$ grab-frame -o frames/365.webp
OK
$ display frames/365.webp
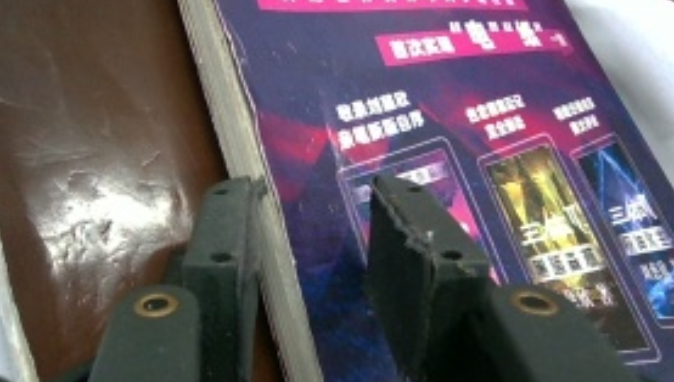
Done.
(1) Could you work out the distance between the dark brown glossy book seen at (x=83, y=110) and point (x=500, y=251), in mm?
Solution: 105
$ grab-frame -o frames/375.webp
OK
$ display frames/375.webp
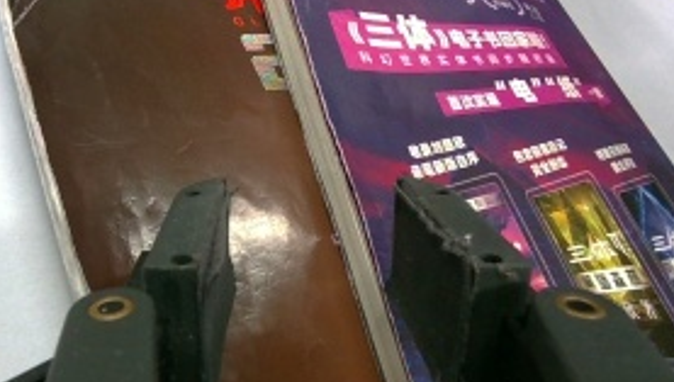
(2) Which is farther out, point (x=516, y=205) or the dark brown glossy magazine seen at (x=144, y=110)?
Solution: point (x=516, y=205)
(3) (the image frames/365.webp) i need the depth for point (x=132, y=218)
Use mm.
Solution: 105
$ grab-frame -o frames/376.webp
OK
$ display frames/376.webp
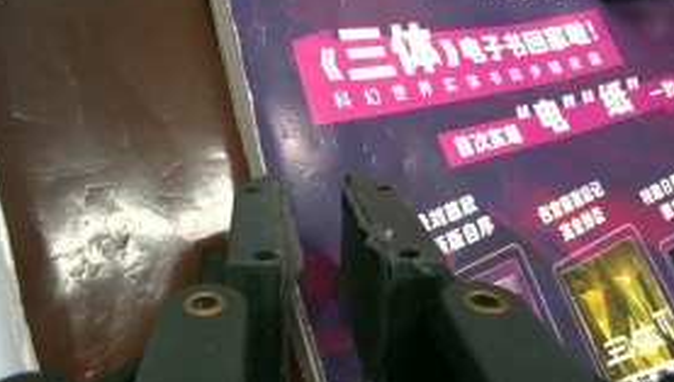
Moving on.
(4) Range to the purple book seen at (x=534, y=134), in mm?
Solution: 161
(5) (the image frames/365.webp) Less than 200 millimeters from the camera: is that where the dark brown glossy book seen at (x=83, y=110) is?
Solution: yes
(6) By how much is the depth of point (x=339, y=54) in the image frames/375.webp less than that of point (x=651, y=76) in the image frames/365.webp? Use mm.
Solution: 151
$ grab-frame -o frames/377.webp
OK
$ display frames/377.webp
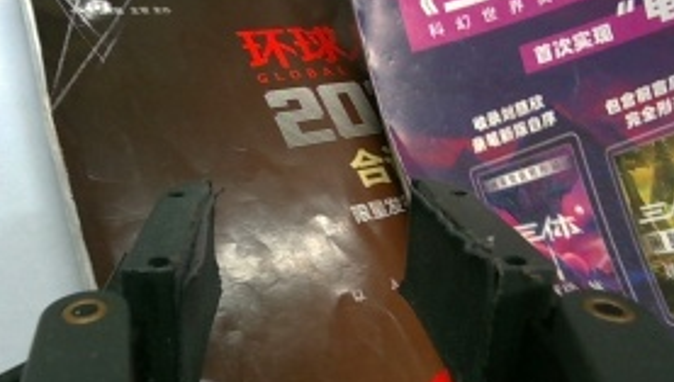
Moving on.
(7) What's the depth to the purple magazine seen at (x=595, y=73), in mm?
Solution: 166
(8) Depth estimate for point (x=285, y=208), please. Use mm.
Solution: 153
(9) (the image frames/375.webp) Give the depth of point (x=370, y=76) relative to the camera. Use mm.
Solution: 171
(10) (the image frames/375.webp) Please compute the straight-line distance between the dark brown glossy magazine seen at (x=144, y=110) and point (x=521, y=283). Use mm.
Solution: 98
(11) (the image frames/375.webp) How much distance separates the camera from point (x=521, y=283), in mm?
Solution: 76
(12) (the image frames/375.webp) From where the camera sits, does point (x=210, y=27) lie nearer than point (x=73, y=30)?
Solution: no
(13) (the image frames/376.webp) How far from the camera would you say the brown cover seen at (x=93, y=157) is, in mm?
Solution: 103
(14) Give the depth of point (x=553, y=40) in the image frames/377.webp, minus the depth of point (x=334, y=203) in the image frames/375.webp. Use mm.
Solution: 23
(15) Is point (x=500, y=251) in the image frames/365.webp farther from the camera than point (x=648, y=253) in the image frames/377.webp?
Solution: no
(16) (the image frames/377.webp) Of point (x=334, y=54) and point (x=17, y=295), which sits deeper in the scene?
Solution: point (x=334, y=54)
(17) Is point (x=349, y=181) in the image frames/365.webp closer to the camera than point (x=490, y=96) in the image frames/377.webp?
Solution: yes
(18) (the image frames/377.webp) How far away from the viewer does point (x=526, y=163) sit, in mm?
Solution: 174
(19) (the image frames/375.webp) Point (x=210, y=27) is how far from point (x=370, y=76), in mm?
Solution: 53
